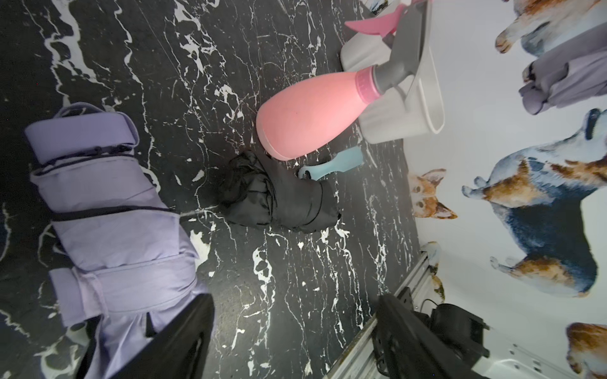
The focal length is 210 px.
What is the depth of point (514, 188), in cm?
53.3
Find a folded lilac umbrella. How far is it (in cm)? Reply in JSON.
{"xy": [111, 230], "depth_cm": 13.1}
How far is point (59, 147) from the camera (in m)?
0.135
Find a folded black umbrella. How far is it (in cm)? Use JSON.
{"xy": [282, 200], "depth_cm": 21.6}
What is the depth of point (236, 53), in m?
0.271
